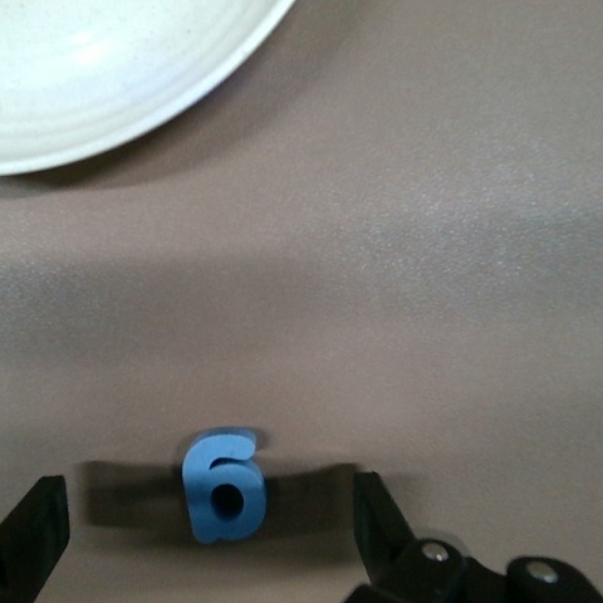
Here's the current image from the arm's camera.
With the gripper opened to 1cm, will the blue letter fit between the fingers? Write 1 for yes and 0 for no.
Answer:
0
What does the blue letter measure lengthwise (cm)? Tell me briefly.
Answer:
About 3.3cm.
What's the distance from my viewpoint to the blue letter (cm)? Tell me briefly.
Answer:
15.0cm.
